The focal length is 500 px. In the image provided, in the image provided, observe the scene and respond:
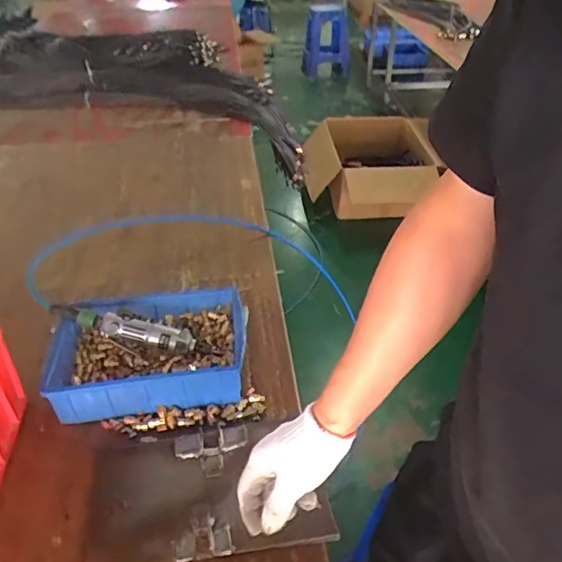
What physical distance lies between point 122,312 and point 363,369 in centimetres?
47.8

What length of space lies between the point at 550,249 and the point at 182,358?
2.150 feet

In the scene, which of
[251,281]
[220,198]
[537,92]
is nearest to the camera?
[537,92]

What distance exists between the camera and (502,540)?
13.43 inches

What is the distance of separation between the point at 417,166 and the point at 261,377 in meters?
2.018

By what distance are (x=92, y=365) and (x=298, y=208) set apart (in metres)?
2.025

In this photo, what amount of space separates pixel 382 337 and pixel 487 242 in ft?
0.435

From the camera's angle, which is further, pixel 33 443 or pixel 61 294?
pixel 61 294

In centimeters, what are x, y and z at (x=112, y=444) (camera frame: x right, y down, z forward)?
(-24.3, 23.7, 72.9)

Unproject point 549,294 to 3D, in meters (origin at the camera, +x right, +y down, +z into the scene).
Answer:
(0.148, 0.007, 0.278)

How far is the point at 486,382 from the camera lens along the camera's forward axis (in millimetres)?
341

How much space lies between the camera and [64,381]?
32.69 inches

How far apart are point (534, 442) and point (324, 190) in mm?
2451

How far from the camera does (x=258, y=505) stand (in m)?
0.558

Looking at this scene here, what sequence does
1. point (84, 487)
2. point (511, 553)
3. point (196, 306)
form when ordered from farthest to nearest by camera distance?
point (196, 306)
point (84, 487)
point (511, 553)

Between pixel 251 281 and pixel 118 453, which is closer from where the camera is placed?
pixel 118 453

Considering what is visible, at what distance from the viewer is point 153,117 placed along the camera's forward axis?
5.885ft

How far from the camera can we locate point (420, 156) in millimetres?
2641

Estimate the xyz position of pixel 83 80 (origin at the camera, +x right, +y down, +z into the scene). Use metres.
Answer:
(-0.806, -0.818, 2.057)

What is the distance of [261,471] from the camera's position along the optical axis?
545 mm

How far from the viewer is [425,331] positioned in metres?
0.500

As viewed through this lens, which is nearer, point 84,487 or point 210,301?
point 84,487

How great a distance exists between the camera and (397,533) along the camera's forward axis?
0.615m
